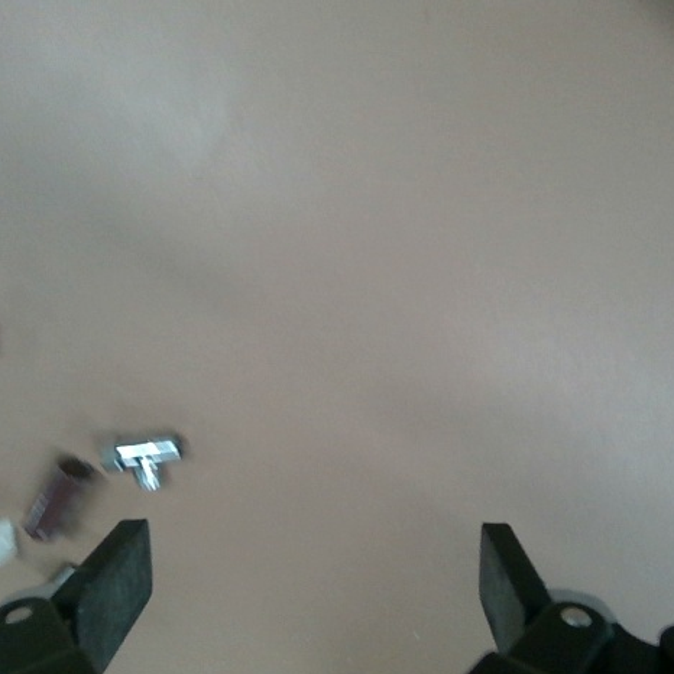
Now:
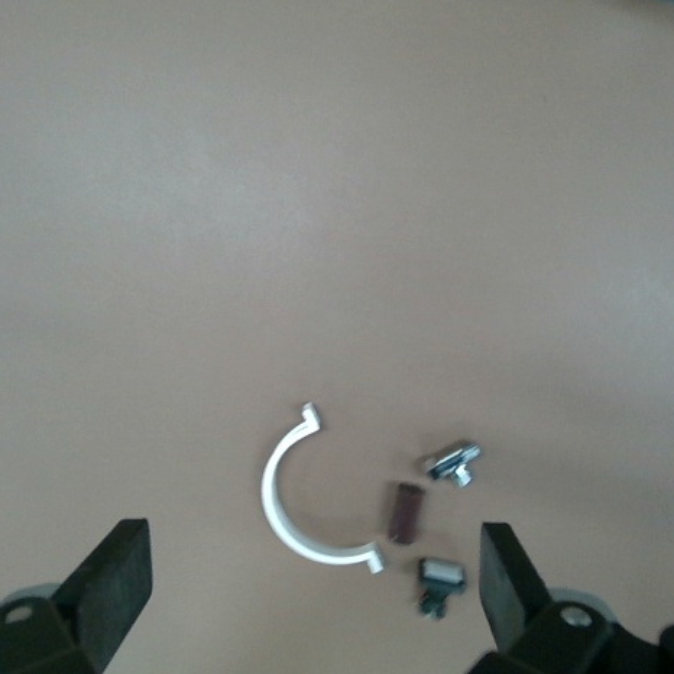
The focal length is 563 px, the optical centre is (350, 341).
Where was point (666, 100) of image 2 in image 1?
[580, 85]
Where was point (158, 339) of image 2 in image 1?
out of view
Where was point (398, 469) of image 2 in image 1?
[75, 438]
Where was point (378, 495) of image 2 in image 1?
[38, 463]
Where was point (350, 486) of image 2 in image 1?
[4, 439]
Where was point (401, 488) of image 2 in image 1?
[62, 466]
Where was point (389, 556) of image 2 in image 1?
[25, 547]
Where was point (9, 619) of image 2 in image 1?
on the gripper
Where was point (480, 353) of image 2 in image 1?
[231, 325]
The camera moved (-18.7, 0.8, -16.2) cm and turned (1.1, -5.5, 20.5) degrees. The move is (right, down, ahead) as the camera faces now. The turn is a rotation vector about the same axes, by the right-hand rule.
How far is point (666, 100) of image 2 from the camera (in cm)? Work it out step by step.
Same point in image 1: (580, 85)
Lens distortion: small
With the camera's turn undone = (580, 85) rotated by (-1.1, 5.5, -20.5) degrees = (535, 13)
Disparity in x = 535 − 666 = -131 px
Pixels from centre = 535 − 350 = 185 px
Depth = (focal length × move right − pixels from centre × move ahead) / disparity = (563 × (-18.7) − 185 × (-16.2)) / (-131) = (-10528.1 − (-2997)) / (-131) = -7531.1 / (-131) = 57.5 cm
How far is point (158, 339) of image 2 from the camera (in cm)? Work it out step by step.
Same point in image 1: out of view, so can't triangulate
Depth ≈ 62.2 cm
